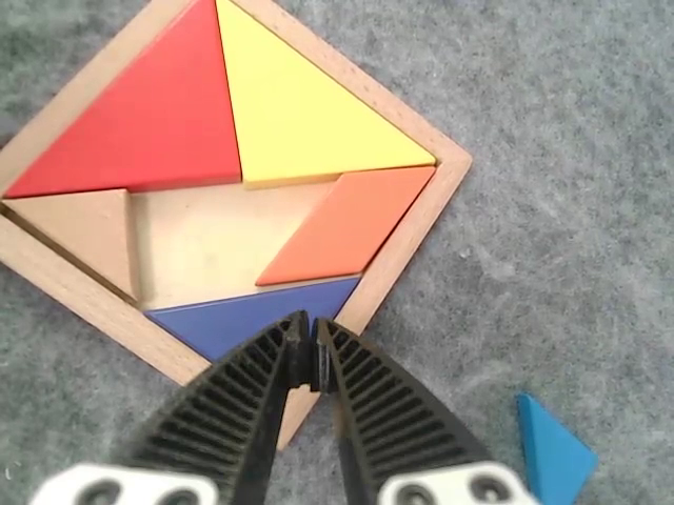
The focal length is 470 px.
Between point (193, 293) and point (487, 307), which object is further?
point (487, 307)

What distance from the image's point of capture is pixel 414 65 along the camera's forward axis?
189 mm

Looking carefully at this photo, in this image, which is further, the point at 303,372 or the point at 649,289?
the point at 649,289

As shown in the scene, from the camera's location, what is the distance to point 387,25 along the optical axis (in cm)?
18.9

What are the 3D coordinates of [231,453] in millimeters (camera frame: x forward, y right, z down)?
(84, -20, 35)

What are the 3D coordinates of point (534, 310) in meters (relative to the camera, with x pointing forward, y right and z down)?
(0.182, 0.072, 0.022)

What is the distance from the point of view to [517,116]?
195mm

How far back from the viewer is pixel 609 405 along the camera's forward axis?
18.2 cm

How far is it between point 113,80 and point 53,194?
0.04m

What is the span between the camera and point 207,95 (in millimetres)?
158

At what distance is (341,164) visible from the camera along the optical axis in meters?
0.16

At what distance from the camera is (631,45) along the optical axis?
0.22 m

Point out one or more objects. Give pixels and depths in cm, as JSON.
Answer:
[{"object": "little light blue triangle", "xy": [549, 452], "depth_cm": 16.8}, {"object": "plain wood triangle", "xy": [91, 230], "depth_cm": 14.3}]

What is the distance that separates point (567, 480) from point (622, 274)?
8.3 cm

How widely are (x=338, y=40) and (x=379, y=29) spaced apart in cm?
1.8

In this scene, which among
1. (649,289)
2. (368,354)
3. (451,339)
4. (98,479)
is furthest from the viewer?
(649,289)

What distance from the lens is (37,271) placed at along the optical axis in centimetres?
13.9

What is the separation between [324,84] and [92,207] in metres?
0.09
